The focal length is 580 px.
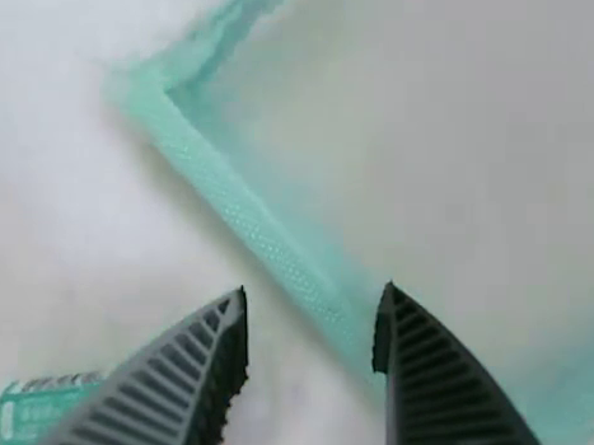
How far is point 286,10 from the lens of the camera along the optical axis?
131mm

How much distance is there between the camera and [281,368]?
14.0cm

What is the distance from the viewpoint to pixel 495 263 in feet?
0.449

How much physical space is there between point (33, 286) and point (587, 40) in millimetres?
138

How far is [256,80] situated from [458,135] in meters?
0.048

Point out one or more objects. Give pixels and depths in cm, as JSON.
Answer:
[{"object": "pouch", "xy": [244, 224], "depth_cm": 13.3}]

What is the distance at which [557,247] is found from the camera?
13.6 cm

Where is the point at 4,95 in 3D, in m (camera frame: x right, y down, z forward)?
(-0.070, -0.030, 0.135)

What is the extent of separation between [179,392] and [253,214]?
0.047 m

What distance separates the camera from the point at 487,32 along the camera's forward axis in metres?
0.128

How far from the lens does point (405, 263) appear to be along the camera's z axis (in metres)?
0.138

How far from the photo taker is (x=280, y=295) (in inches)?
5.38

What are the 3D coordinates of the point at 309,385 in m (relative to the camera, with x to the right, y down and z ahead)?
(0.003, 0.039, 0.140)

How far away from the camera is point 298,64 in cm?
13.3

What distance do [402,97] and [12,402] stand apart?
0.114m
